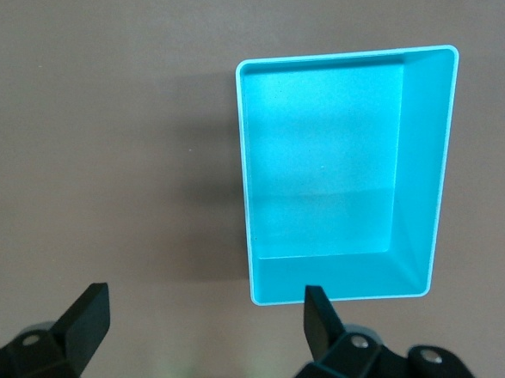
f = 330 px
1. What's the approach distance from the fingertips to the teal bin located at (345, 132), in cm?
I'd say 32.6 cm.
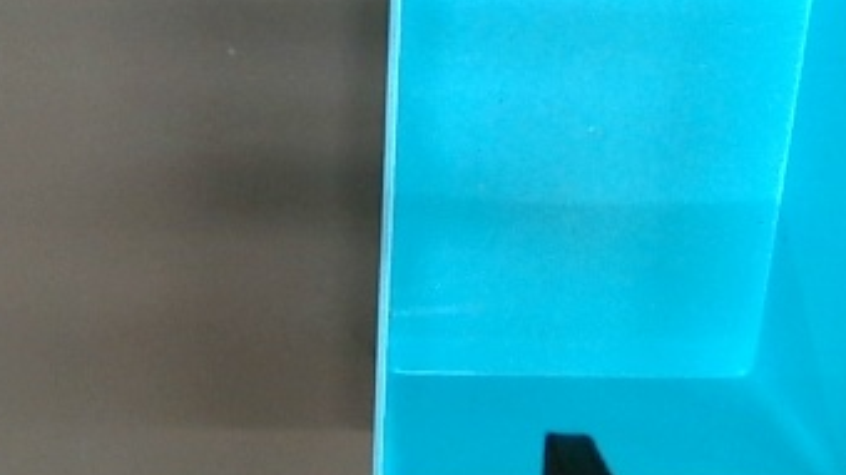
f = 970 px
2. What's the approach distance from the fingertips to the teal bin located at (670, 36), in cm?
I'd say 35.2 cm.
